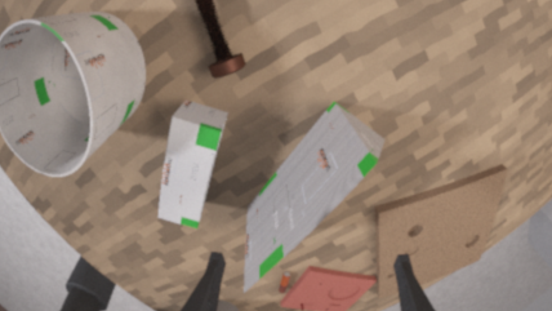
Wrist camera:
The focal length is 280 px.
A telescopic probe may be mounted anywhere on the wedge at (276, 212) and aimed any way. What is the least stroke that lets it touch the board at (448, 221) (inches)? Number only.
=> 2.2
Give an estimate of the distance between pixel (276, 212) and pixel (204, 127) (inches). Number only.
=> 3.7
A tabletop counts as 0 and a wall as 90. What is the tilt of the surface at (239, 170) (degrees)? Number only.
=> 0
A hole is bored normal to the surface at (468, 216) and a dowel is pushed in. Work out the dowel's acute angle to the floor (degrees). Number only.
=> 90
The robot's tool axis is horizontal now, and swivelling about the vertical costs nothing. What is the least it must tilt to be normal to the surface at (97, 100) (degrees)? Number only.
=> 1
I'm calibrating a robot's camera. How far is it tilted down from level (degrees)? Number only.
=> 61
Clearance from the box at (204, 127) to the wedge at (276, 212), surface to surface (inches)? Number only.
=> 1.9
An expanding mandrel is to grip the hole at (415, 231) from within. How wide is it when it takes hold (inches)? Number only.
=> 0.9
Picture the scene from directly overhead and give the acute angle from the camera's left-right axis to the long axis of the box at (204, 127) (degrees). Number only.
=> 71
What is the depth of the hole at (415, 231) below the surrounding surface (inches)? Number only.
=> 0.4
